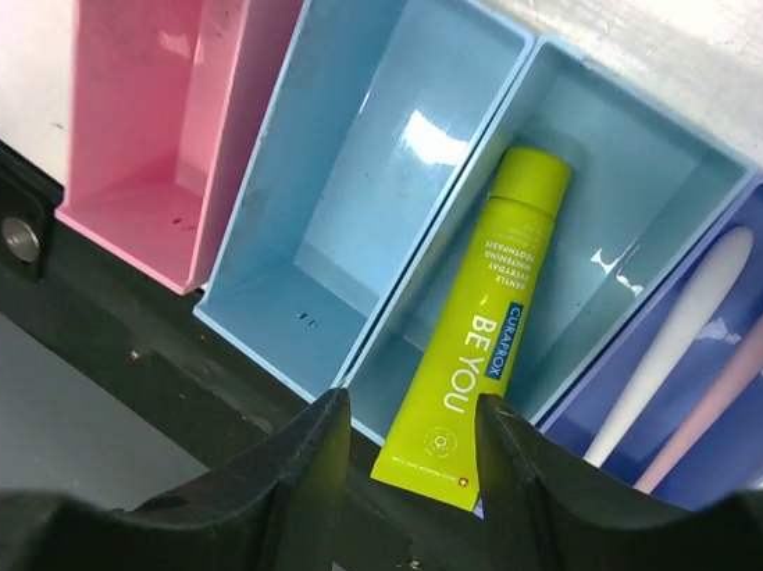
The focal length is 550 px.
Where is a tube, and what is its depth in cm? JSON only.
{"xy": [428, 454], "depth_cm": 23.1}
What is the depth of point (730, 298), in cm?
23.0
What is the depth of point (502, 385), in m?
0.227
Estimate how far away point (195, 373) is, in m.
0.373
